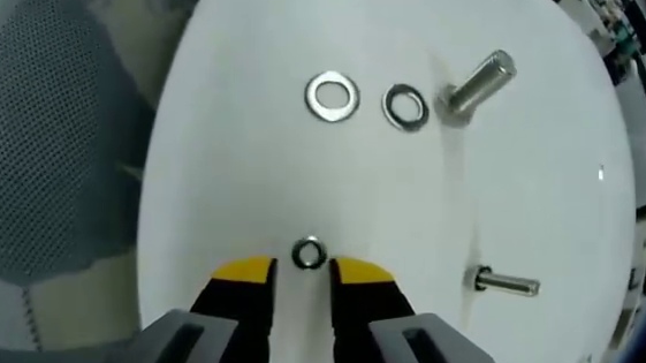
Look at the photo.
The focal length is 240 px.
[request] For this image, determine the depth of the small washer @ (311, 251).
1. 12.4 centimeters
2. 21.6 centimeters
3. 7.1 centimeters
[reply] 1. 12.4 centimeters
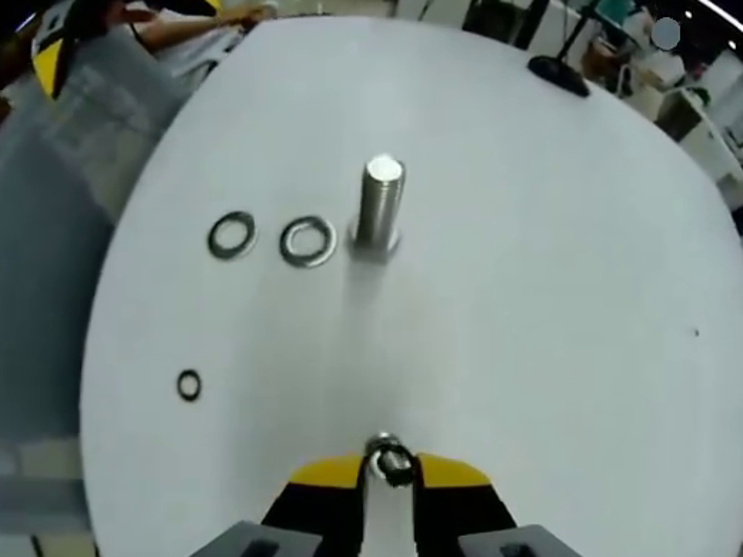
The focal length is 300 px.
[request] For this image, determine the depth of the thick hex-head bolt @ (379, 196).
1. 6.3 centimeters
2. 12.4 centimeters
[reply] 2. 12.4 centimeters
